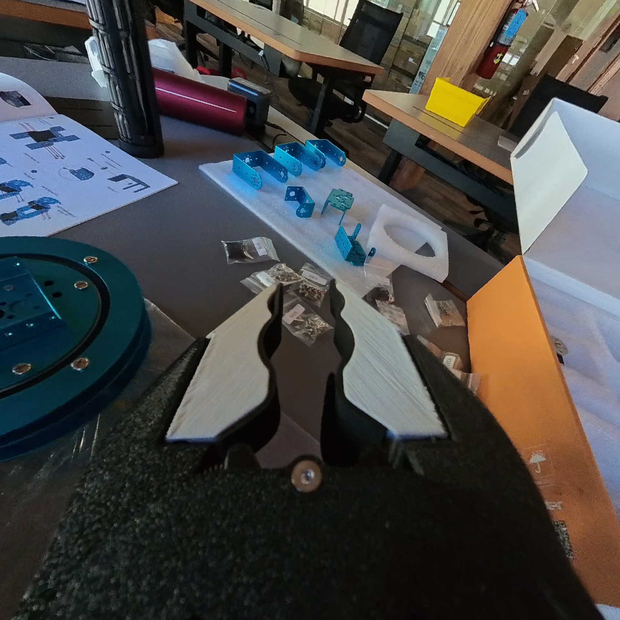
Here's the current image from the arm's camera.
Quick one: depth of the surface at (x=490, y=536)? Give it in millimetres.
44 millimetres or so.
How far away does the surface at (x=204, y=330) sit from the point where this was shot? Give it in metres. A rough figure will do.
Roughly 0.23 metres.
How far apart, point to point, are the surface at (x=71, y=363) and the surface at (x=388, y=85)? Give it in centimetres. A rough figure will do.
I'd say 468 centimetres.
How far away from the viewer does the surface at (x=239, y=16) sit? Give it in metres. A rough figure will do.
It's roughly 1.34 metres from the lens.
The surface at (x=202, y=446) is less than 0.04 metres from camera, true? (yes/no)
no
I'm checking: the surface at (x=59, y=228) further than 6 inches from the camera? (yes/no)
yes
